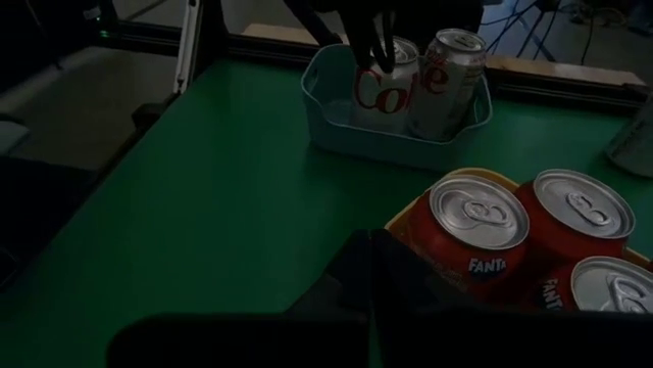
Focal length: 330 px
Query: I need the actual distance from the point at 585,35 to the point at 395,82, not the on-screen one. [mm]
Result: 3951mm
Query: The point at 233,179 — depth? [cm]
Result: 35.9cm
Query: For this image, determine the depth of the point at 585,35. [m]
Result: 3.167m
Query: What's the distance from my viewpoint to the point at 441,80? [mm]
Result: 362mm
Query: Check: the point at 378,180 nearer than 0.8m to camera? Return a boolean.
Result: true
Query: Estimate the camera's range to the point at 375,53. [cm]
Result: 31.1cm
